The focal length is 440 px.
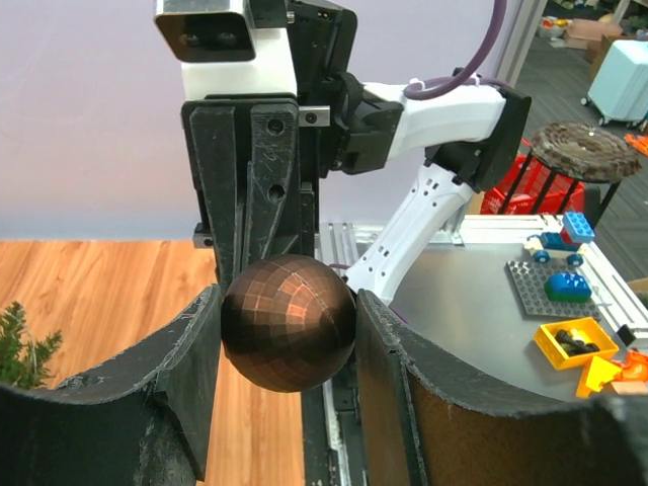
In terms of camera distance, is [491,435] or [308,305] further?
[308,305]

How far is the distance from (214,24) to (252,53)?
2.6cm

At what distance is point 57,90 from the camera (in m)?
0.681

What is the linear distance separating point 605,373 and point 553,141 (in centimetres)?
111.5

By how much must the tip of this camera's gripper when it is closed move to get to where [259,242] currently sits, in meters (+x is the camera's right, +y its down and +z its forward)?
(-0.020, -0.019, 0.069)

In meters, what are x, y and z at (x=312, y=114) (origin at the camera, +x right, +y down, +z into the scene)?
(-0.007, -0.068, 0.233)

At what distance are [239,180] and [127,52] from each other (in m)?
0.572

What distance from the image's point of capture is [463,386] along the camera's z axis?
7.6 cm

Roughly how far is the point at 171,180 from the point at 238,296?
741mm

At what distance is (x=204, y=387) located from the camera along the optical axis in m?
0.105

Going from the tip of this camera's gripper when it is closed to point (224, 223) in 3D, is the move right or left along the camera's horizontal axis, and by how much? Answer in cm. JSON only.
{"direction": "left", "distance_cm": 3.8}

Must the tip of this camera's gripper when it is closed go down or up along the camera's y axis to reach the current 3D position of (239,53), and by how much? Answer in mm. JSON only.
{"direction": "up", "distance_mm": 112}

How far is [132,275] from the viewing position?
77.6 centimetres

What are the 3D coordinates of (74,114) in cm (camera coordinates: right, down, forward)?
(-42.4, -21.8, 71.2)

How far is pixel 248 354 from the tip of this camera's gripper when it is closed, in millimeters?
24

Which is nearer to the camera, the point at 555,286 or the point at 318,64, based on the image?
the point at 318,64

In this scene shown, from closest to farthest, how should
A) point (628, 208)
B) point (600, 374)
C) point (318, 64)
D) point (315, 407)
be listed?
point (318, 64)
point (315, 407)
point (600, 374)
point (628, 208)

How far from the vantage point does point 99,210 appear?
84.5cm

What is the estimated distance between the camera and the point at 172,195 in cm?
84.1

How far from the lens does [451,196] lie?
538 millimetres

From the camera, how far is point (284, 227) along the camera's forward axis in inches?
9.76

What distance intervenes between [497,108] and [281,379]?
1.421 ft

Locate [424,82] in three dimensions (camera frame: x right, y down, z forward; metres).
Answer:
(0.095, -0.154, 0.427)

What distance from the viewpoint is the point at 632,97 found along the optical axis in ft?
10.297

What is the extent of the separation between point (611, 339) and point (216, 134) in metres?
0.756

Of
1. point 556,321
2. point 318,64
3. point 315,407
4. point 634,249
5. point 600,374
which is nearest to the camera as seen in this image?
point 318,64

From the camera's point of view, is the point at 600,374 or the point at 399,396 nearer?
the point at 399,396
